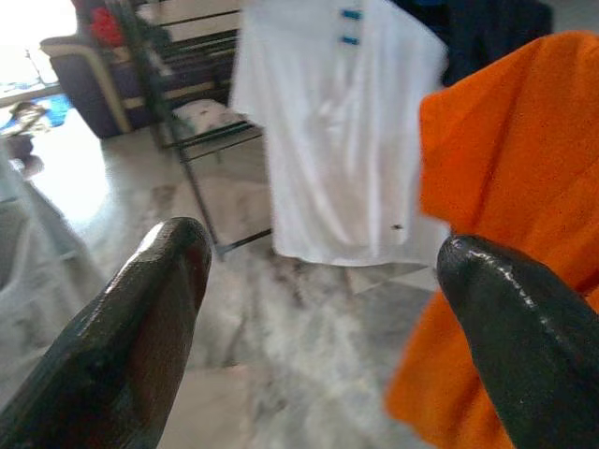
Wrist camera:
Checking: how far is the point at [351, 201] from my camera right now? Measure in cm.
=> 82.3 cm
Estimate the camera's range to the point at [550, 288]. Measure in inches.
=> 2.7 in
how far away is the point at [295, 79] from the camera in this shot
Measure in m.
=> 0.716 m
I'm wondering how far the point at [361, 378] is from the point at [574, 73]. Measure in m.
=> 0.785 m
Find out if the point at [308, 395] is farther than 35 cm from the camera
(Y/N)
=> Y
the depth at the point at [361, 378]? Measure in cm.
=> 88.4 cm
